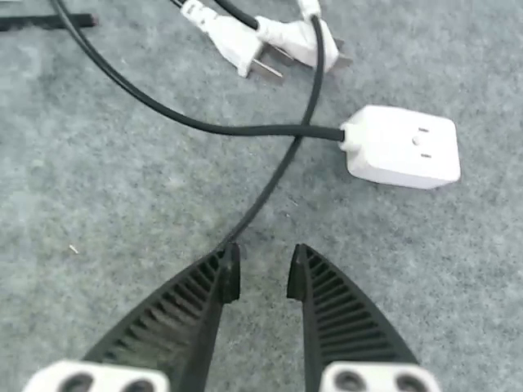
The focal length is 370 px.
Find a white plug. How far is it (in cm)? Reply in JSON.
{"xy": [395, 146], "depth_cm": 15.6}
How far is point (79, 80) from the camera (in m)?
0.153
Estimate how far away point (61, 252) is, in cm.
13.7
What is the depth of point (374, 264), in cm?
16.8
